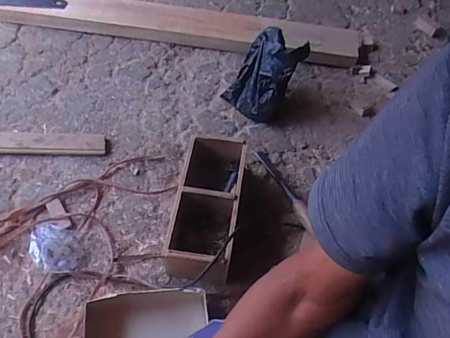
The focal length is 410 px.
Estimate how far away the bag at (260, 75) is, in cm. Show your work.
Edges: (307, 41), (257, 122)
True size ~ 24.0 cm
Size in pixels = sqrt((307 - 257)**2 + (122 - 41)**2) = 95 px
Distance from the camera = focal length * true size / size in pixels = 410 * 24.0 / 95 = 103.6 cm
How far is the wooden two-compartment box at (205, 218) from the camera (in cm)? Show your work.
Edges: (218, 136), (193, 279)
True size ~ 30.4 cm
Size in pixels = sqrt((218 - 193)**2 + (279 - 136)**2) = 145 px
Distance from the camera = focal length * true size / size in pixels = 410 * 30.4 / 145 = 86.0 cm
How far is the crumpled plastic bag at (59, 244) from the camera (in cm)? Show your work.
Edges: (28, 247), (83, 247)
True size ~ 11.0 cm
Size in pixels = 83 - 28 = 55 px
Distance from the camera = focal length * true size / size in pixels = 410 * 11.0 / 55 = 82.0 cm
